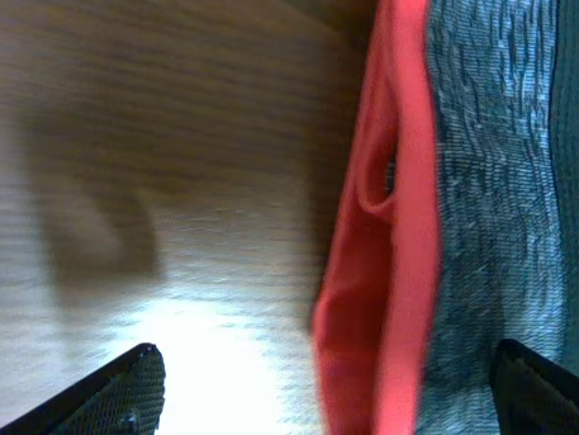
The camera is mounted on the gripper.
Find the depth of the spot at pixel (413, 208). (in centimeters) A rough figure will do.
10cm or so.

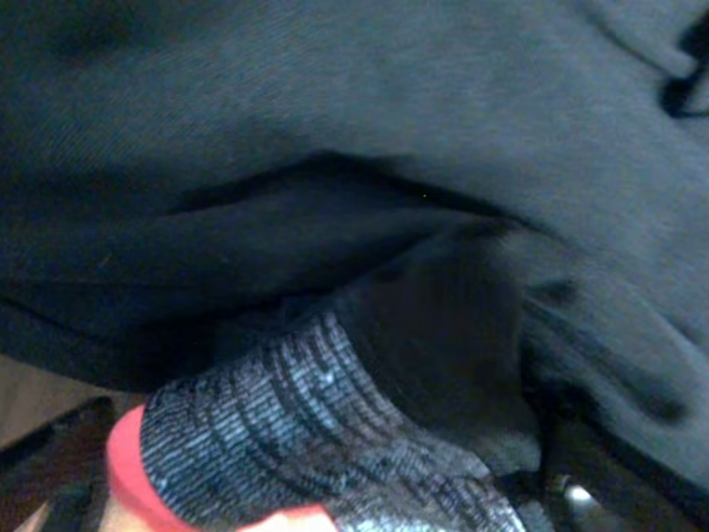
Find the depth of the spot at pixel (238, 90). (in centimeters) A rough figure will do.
8cm or so.

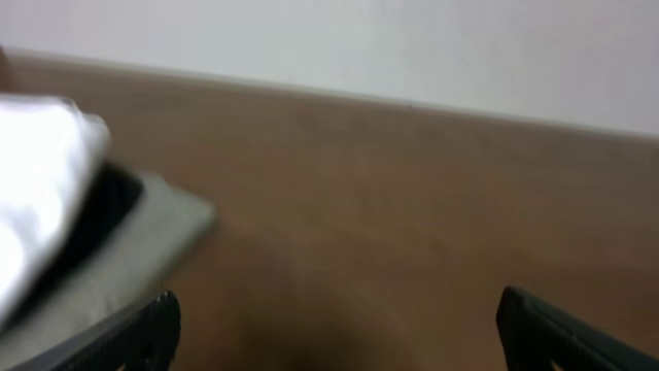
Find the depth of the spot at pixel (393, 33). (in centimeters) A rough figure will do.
54cm or so.

